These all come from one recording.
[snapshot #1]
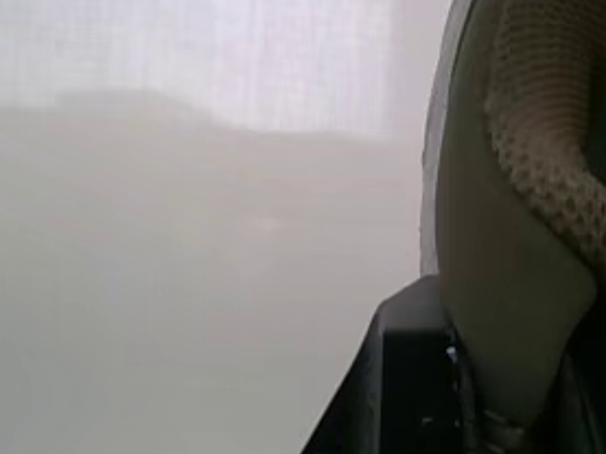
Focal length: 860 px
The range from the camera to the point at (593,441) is 62 mm.
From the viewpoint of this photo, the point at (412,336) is 73 mm away.
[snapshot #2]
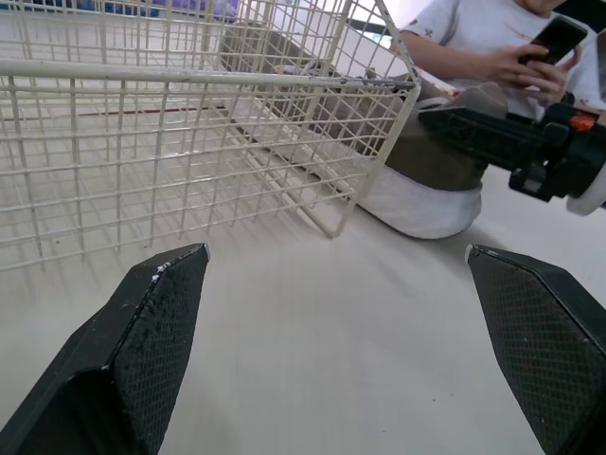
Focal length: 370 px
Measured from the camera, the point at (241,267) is 194 mm away.
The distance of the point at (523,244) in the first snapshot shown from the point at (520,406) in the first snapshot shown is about 14 mm.
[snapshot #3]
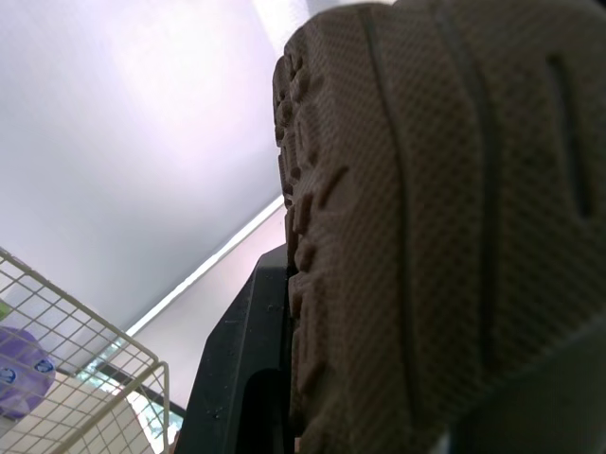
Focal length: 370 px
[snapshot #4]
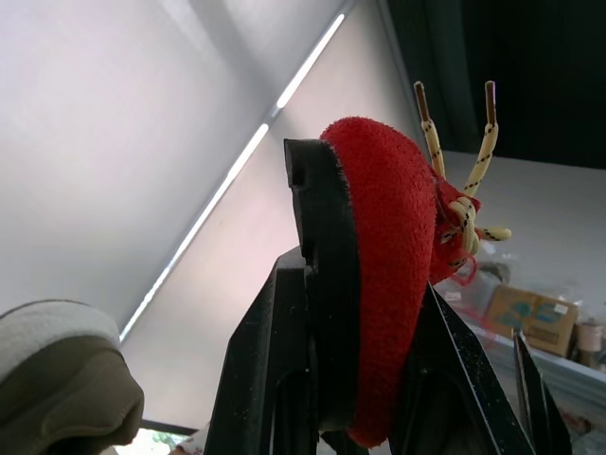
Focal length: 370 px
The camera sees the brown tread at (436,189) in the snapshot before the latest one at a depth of 59 mm.
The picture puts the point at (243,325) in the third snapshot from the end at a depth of 168 mm.
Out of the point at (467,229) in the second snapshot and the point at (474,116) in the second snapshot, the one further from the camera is the point at (467,229) in the second snapshot.
